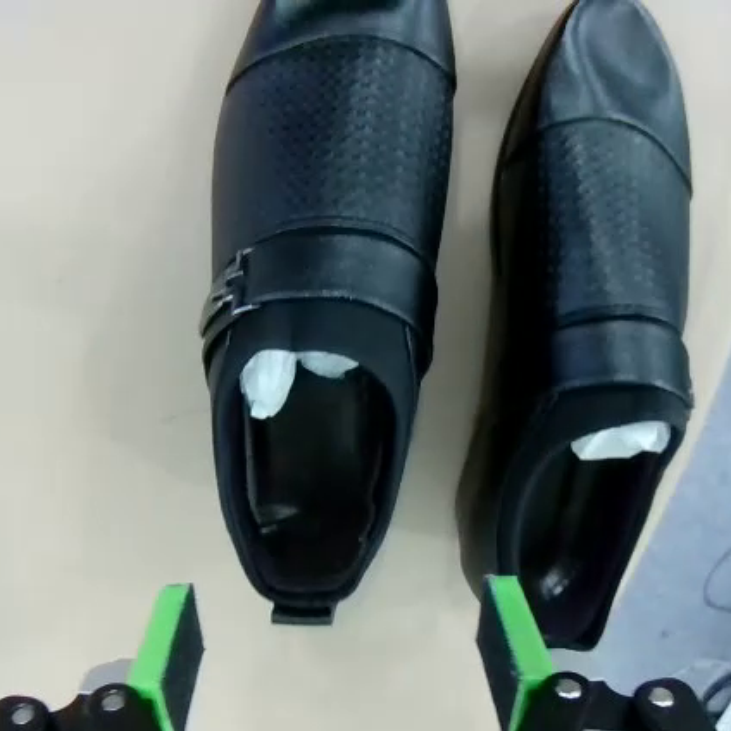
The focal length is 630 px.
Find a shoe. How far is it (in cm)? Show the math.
Pixel: (337, 116)
Edge pixels: (210, 298), (433, 317)
Apparent span = √((433 - 210)² + (317 - 298)²) = 224 px
Physical span ≈ 7.2 cm
Distance = focal length × physical span / apparent span = 630 × 7.2 / 224 = 20.2 cm
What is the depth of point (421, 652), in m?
0.358
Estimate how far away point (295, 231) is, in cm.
18.8
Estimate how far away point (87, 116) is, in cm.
23.6
